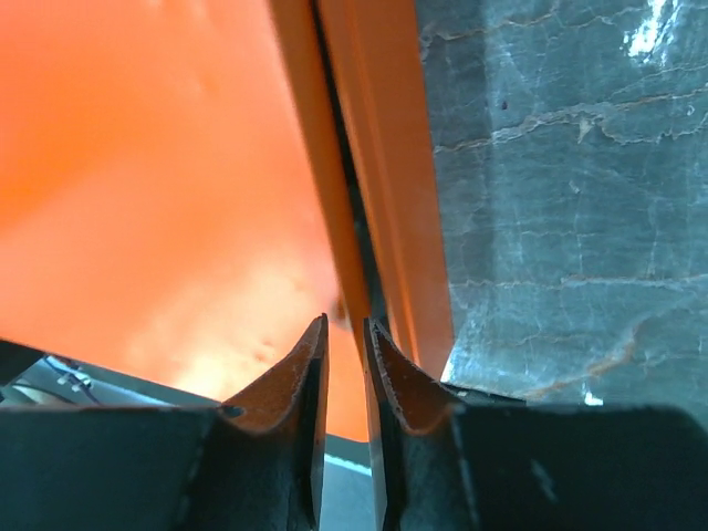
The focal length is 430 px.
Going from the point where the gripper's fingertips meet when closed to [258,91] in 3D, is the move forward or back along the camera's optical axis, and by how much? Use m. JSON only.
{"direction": "back", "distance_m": 0.029}

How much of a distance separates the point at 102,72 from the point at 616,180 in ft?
0.612

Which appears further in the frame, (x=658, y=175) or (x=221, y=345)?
(x=221, y=345)

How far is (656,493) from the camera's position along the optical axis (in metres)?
0.030

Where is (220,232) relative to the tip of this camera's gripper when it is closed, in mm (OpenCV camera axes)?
(-49, -34, 17)

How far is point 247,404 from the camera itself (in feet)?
0.260

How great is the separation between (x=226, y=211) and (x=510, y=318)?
142 mm

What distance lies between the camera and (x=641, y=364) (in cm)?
19.5

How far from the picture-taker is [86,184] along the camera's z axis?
18.9 centimetres

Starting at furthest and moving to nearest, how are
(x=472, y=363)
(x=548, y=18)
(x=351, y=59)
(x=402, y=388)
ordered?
(x=472, y=363) > (x=548, y=18) > (x=351, y=59) > (x=402, y=388)

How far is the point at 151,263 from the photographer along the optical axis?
0.662 feet

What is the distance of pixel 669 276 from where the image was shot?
0.548 feet

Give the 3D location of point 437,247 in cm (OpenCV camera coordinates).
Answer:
(3.8, -0.9, 19.4)

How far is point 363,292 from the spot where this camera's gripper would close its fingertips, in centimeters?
1.4

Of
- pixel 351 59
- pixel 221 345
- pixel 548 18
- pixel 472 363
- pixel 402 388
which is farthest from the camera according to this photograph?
pixel 472 363

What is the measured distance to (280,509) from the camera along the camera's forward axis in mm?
69

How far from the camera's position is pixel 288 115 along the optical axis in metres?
0.118

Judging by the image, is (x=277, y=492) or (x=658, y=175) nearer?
(x=277, y=492)

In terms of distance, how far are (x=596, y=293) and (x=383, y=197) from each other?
11.1 cm

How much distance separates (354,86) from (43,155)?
0.157 m

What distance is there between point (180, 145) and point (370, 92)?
7.1cm

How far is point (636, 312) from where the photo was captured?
182 mm

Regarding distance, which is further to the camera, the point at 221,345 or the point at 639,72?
the point at 221,345

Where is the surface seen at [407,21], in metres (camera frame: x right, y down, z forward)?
(0.019, -0.083, 0.145)

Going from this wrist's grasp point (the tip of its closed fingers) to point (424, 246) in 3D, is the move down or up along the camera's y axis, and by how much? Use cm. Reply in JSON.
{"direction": "up", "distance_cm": 2.9}

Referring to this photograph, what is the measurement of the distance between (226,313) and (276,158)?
0.092 meters

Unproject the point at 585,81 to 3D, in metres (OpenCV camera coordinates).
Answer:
(0.078, -0.062, 0.142)
